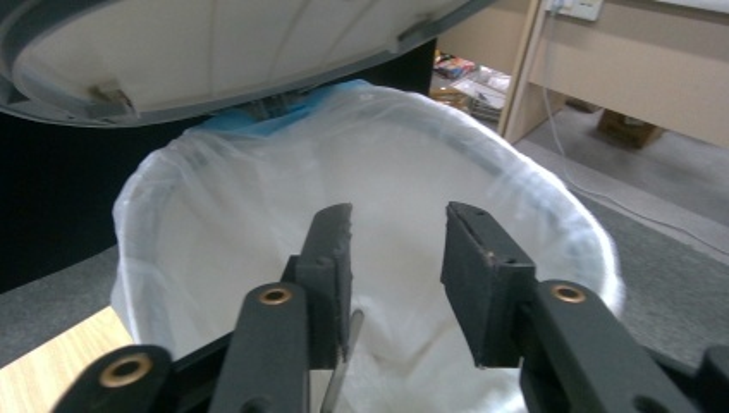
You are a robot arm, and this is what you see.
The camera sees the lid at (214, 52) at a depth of 15.7cm.
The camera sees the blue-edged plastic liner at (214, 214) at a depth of 23.0cm.
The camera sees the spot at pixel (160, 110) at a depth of 18.6cm.
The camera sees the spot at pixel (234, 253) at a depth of 25.3cm.
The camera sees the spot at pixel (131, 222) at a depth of 16.5cm.
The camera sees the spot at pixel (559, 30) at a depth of 127.5cm.
